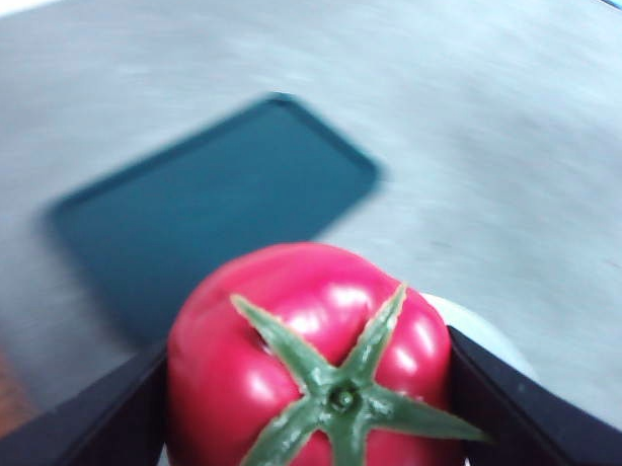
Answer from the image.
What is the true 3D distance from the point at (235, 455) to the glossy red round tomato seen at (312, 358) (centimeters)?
2.5 centimeters
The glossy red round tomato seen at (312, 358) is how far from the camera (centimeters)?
9.7 centimeters
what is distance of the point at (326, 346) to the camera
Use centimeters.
10.3 centimeters
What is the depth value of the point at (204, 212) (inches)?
15.4 inches
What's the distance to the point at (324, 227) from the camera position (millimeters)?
399 millimeters
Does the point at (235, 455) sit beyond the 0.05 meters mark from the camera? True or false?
true
